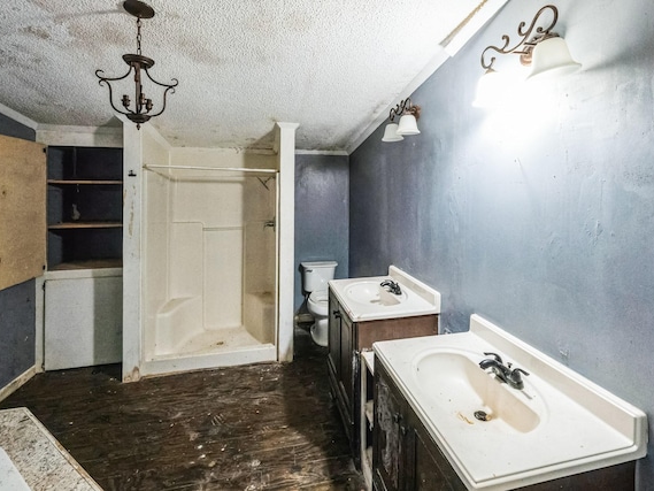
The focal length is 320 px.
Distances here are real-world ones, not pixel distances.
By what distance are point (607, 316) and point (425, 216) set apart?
3.68 ft

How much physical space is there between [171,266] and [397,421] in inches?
120

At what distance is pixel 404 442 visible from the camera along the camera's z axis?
3.47 ft

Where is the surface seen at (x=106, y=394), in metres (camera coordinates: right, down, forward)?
(-1.65, 1.12, 2.43)

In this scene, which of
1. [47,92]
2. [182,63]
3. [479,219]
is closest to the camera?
[479,219]

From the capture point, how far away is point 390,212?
2.49m

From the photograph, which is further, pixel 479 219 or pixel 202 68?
pixel 202 68

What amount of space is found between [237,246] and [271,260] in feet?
2.23

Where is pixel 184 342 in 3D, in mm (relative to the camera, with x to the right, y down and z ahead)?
(-1398, 951, 3174)

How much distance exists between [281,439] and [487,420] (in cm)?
130

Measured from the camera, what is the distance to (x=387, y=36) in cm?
145

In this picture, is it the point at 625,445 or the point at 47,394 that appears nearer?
the point at 625,445

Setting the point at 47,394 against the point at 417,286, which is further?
the point at 47,394

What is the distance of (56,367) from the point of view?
2.79m

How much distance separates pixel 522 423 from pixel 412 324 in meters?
0.77

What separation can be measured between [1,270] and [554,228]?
3.18 m

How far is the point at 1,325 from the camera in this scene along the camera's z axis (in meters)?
2.37

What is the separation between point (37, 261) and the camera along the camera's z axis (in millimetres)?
2547

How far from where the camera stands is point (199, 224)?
354 centimetres

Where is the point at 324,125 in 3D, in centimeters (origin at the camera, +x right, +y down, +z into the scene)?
(-2, -106, 282)

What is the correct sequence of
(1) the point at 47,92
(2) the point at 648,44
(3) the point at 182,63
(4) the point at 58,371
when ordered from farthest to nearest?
(4) the point at 58,371 > (1) the point at 47,92 > (3) the point at 182,63 > (2) the point at 648,44

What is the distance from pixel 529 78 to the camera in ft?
3.02

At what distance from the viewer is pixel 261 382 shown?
8.44 ft
